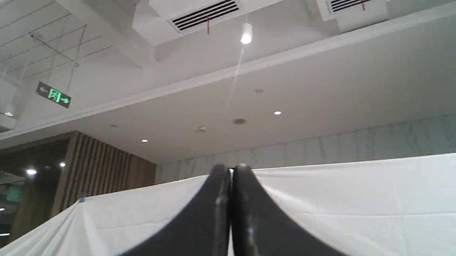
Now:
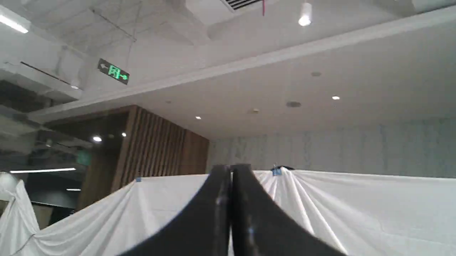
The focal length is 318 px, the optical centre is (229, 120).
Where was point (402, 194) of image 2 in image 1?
[338, 178]
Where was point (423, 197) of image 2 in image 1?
[355, 178]
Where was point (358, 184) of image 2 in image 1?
[301, 174]
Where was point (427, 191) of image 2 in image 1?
[358, 173]
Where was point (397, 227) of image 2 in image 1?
[336, 207]
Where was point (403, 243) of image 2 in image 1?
[342, 220]
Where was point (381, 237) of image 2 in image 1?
[323, 218]
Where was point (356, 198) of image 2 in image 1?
[300, 187]
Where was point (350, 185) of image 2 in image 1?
[294, 176]
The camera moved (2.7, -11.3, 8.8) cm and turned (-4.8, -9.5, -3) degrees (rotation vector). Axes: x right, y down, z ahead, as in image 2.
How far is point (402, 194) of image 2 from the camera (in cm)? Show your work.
Same point in image 1: (338, 178)
Lens distortion: small
Without the rotation = (338, 178) rotated by (4.8, 9.5, 3) degrees = (396, 161)
Parallax in y = 161 - 194 = -33 px
Pixels from centre = 161 - 120 = 41 px
Depth = (focal length × move down - pixels from centre × move ahead) / parallax = (318 × (-11.3) - 41 × 8.8) / (-33) = (-3593.4 - 360.8) / (-33) = -3954.2 / (-33) = 119.8 cm
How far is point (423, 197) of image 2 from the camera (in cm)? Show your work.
Same point in image 1: (355, 178)
Lens distortion: small
Without the rotation = (355, 178) rotated by (4.8, 9.5, 3) degrees = (416, 163)
Parallax in y = 163 - 197 = -34 px
Pixels from centre = 163 - 120 = 43 px
Depth = (focal length × move down - pixels from centre × move ahead) / parallax = (318 × (-11.3) - 43 × 8.8) / (-34) = (-3593.4 - 378.4) / (-34) = -3971.8 / (-34) = 116.8 cm
